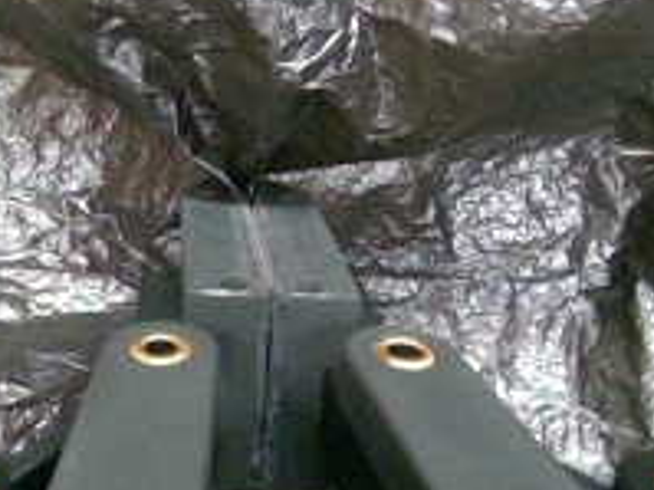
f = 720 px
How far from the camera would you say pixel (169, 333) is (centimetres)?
Roughly 7.3cm.
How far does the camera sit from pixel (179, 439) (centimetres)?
Roughly 5.9cm from the viewpoint.
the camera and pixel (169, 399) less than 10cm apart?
yep
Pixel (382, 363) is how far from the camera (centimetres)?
That's 7.3cm.
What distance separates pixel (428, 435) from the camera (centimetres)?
I'd estimate 6.4cm.
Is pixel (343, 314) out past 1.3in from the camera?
yep
